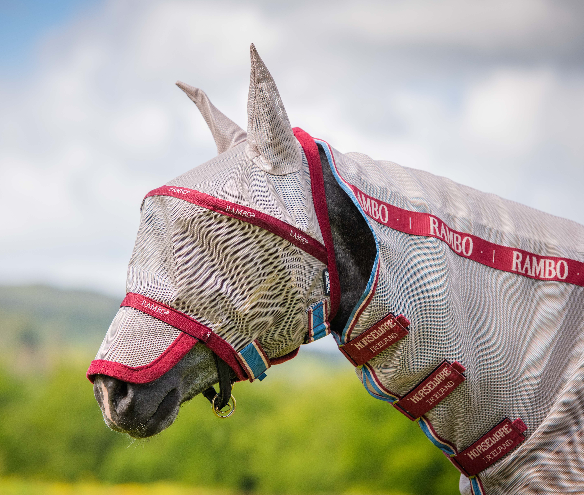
The true width of the fly mask is 14 inches.
At full length, the mask ear cover at 268,124 measures close to 9 inches.
Going straight from the red fleece trim at 320,211 to the fly mask at 228,255 covers 7 inches.
